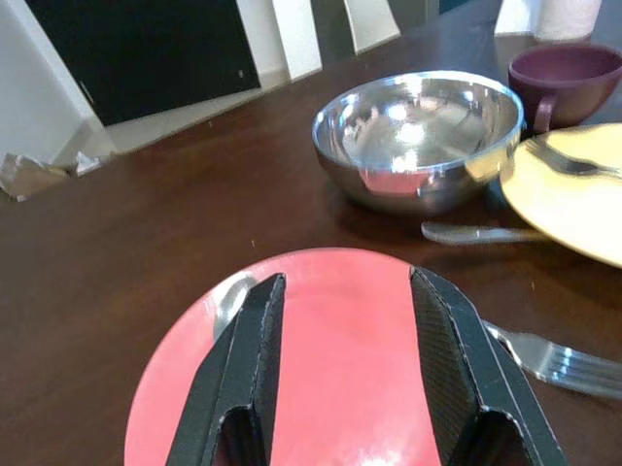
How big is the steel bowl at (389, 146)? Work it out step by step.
True size ≈ 14.9 cm
Edge pixels: (317, 153), (519, 134)
Apparent size = √((519 - 317)² + (153 - 134)²) = 203 px
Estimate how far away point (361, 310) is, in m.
0.266
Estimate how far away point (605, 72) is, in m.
0.369
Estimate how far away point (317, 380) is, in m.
0.238
